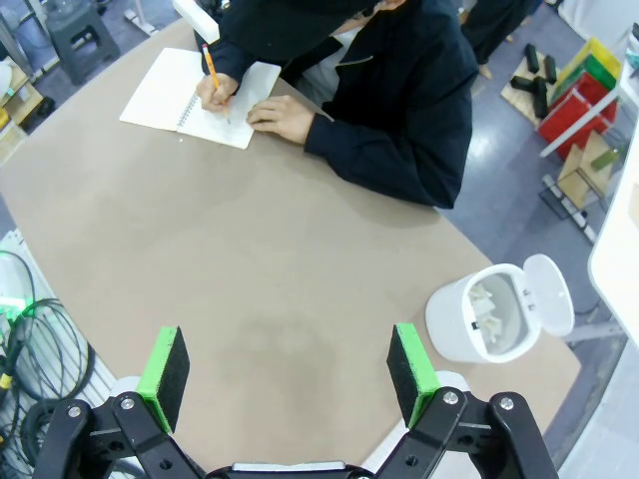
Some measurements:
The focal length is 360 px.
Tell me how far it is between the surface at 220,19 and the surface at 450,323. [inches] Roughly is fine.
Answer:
Approx. 27 inches
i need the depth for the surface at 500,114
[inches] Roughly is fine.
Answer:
Approx. 74 inches
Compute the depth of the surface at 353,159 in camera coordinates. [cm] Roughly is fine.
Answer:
Approx. 59 centimeters
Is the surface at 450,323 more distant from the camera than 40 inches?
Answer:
No
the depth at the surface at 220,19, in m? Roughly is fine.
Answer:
Approx. 0.61 meters
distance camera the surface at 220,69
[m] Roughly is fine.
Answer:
Approx. 0.60 meters
